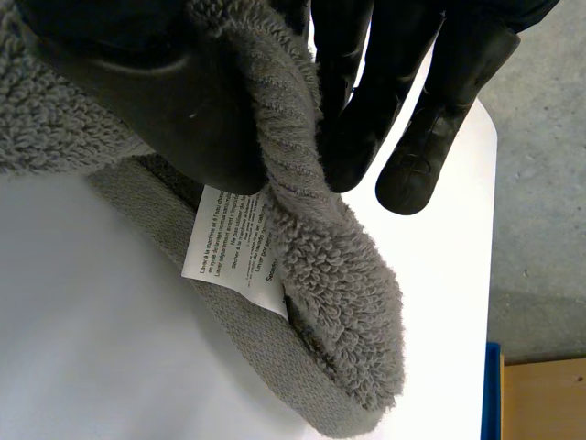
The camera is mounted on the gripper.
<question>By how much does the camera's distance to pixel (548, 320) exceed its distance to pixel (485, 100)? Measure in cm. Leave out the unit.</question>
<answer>20.5</answer>
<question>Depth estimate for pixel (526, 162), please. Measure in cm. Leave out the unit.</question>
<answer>61.3</answer>
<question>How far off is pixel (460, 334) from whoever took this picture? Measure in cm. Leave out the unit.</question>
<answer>28.0</answer>
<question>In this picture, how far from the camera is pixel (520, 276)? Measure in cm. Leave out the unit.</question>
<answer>75.2</answer>
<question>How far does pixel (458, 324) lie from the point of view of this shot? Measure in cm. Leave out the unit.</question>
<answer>28.4</answer>
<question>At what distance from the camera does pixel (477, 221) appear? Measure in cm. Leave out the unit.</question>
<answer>38.2</answer>
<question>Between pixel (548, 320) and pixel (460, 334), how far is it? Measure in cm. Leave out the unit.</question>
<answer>68.3</answer>
